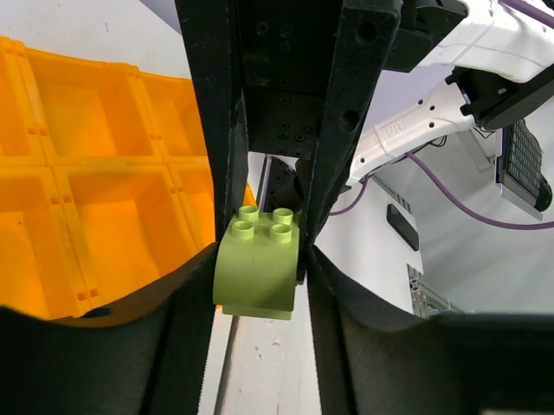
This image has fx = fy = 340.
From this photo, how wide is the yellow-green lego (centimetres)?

3 cm or so.

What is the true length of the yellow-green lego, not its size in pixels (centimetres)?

around 5 cm

